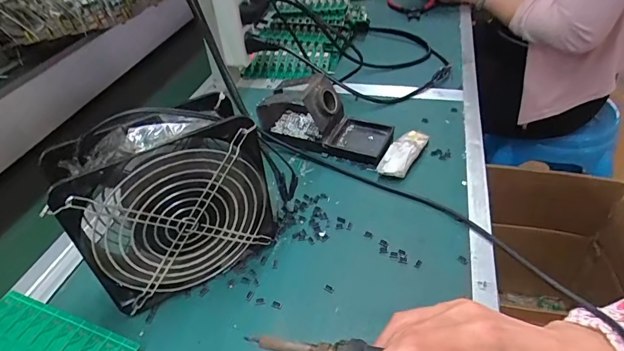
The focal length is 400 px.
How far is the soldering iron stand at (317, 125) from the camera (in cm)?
49.9
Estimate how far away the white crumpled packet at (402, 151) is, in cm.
47.1
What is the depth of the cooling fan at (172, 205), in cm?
34.1
